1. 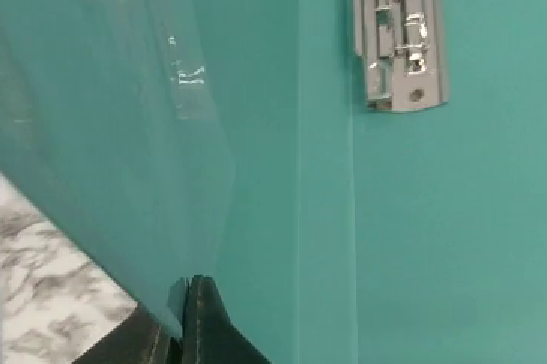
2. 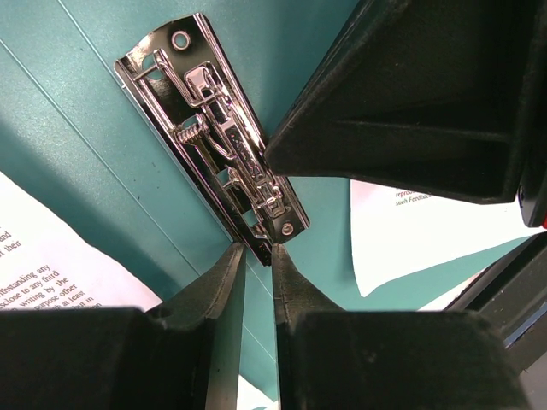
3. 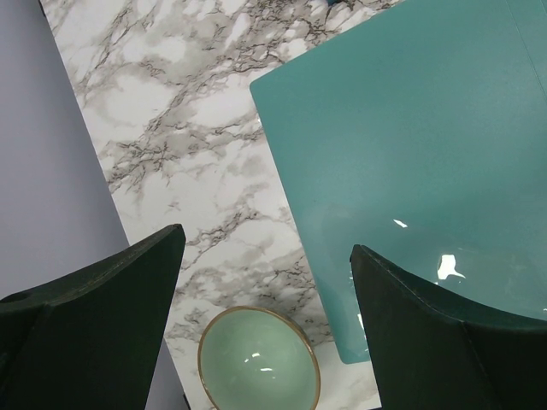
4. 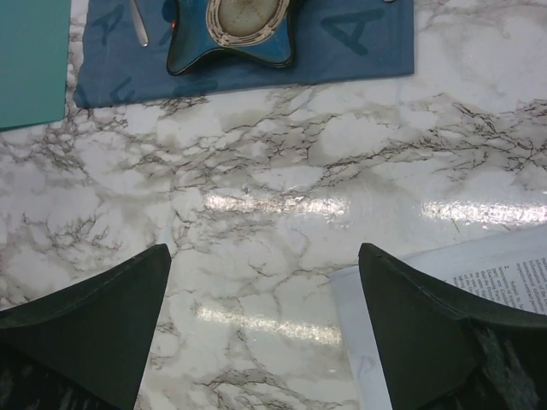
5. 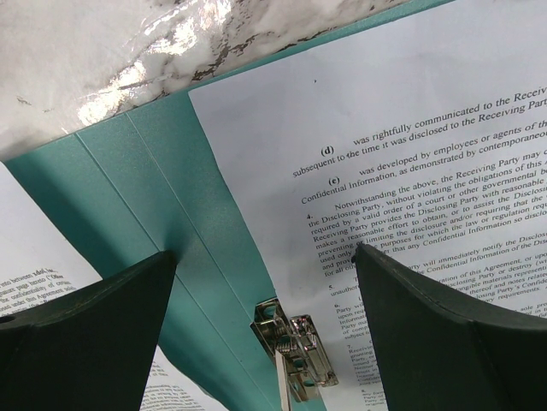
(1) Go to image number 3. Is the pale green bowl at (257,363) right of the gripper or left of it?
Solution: left
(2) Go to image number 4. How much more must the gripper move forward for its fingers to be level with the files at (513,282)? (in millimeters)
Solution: 42
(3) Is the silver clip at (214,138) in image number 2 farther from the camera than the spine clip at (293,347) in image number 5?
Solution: no
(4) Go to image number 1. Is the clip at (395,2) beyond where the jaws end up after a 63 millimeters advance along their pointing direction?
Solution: yes
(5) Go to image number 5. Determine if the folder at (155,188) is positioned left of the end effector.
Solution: yes
